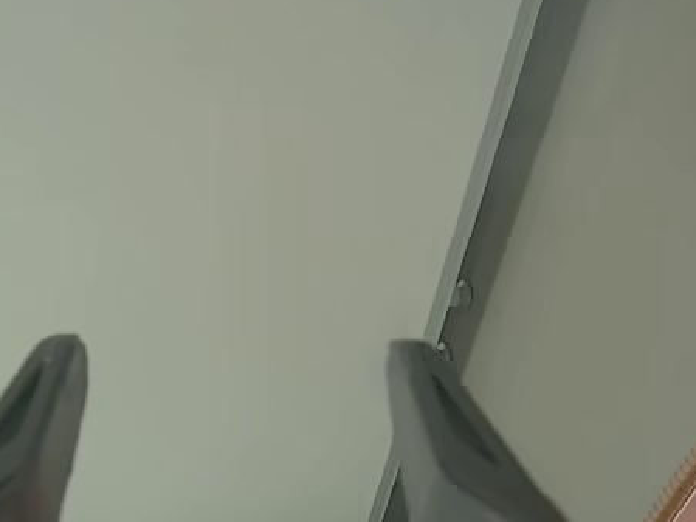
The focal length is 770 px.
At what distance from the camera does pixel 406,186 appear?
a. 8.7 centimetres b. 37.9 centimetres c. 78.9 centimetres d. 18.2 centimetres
c
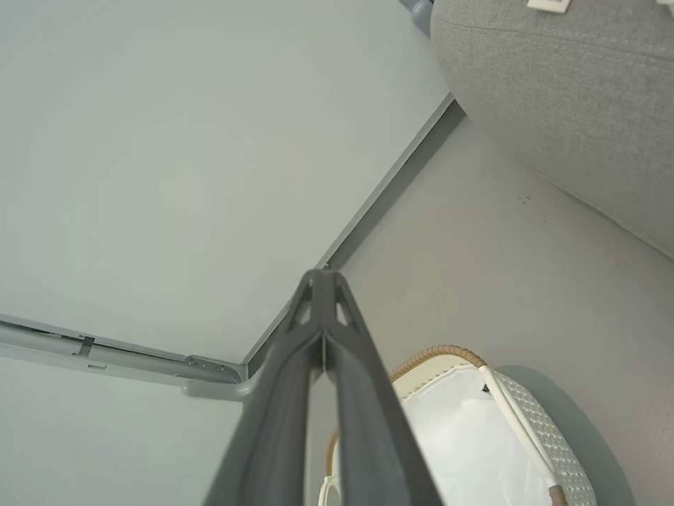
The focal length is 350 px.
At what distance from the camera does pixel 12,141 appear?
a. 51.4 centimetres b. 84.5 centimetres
a
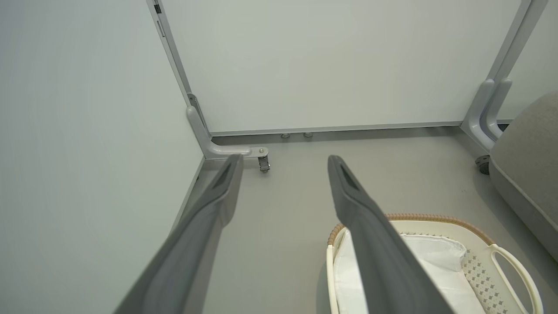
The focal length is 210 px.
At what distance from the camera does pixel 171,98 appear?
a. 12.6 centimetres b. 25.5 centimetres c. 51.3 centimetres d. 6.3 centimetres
c
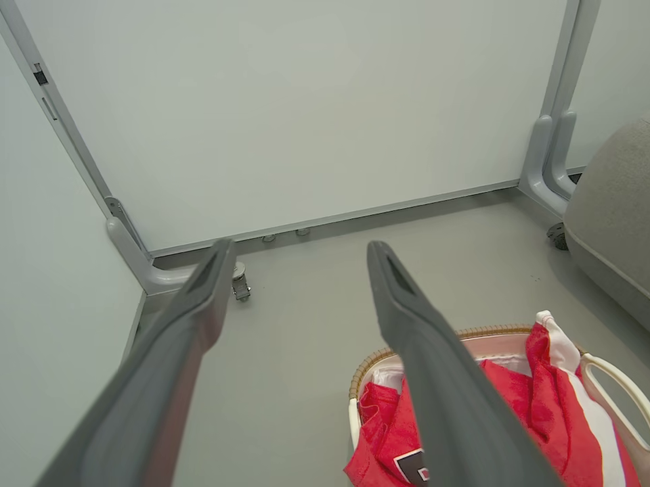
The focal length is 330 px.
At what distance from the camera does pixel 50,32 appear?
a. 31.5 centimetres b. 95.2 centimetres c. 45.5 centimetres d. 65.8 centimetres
c
